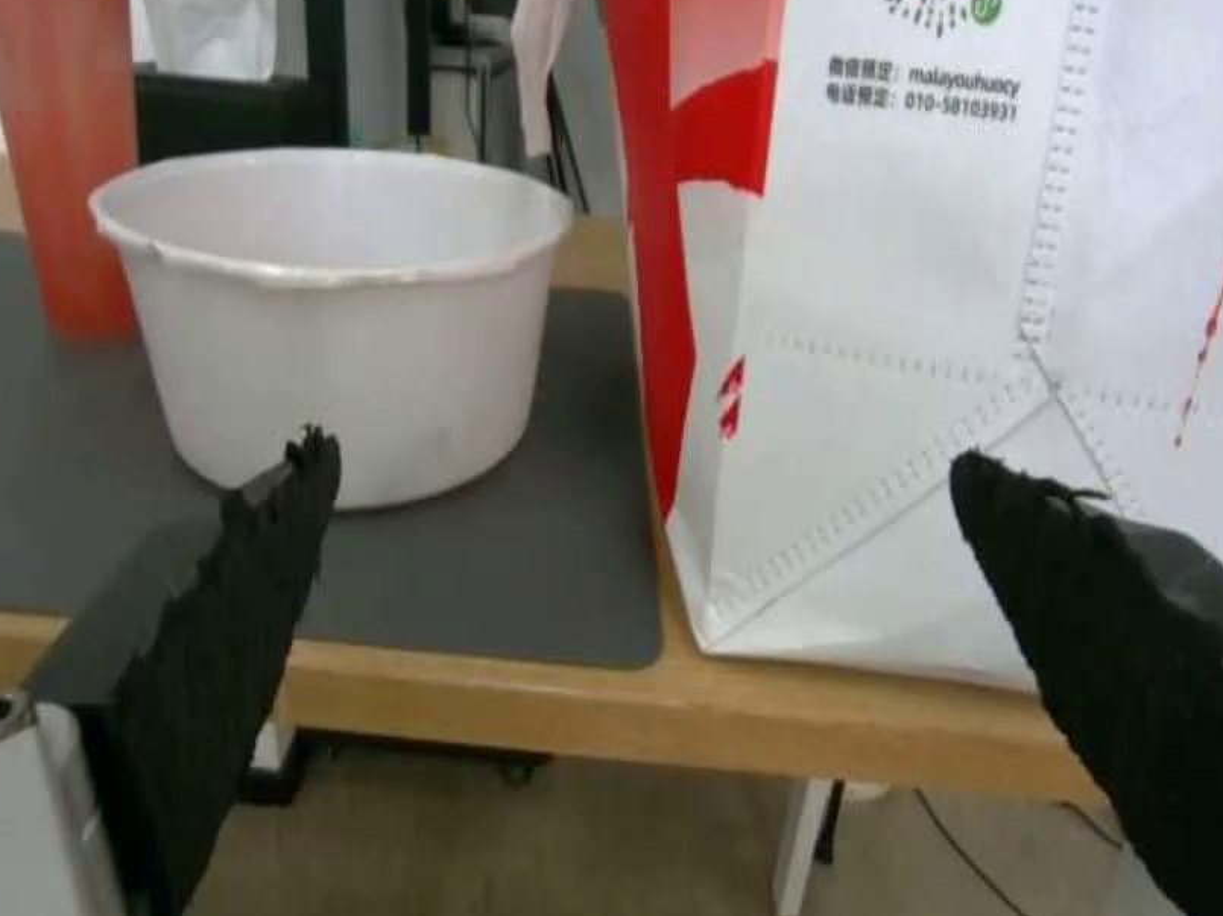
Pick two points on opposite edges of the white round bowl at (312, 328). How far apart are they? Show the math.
True span ≈ 17.9 cm
Edge pixels: (139, 322), (541, 336)
Span in pixels = √((541 − 139)² + (336 − 322)²) = 402 px
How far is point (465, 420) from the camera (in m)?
0.347
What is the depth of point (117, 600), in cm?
8.1
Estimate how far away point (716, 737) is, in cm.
28.2
